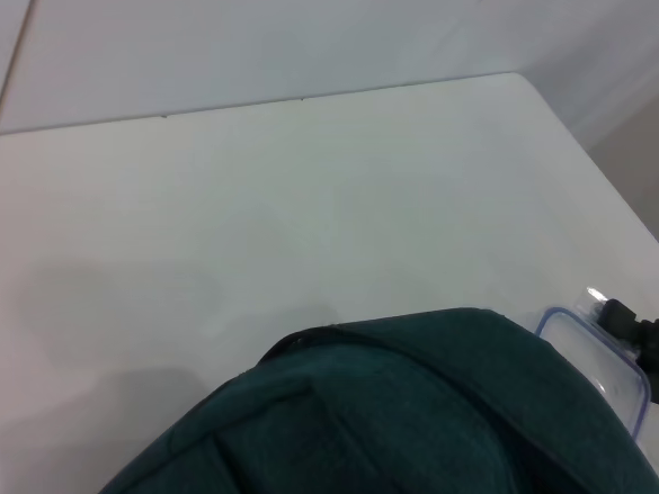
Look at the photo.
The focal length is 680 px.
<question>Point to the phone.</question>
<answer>I can't see the phone here.</answer>
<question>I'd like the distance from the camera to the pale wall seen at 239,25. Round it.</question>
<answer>It's roughly 41 cm from the lens.</answer>
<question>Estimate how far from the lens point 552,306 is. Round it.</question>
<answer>That's 59 cm.</answer>
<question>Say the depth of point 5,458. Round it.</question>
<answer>About 30 cm from the camera.</answer>
